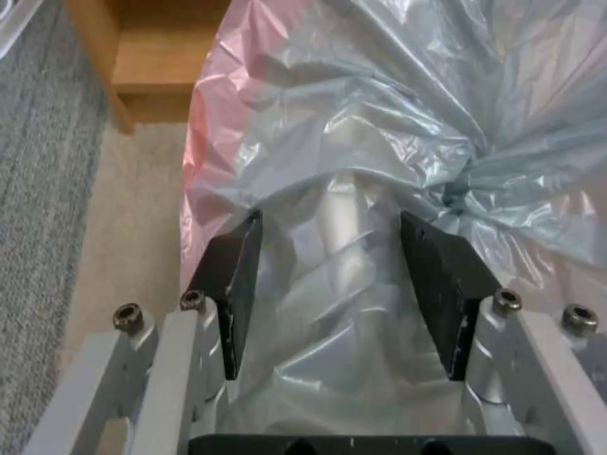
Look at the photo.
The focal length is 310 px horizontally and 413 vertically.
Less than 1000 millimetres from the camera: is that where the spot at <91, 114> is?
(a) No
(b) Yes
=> b
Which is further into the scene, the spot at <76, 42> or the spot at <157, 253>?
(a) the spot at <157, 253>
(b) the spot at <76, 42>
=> b
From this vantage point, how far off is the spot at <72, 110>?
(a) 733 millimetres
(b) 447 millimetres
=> b
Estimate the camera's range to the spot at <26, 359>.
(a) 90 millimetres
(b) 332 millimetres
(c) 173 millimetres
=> b
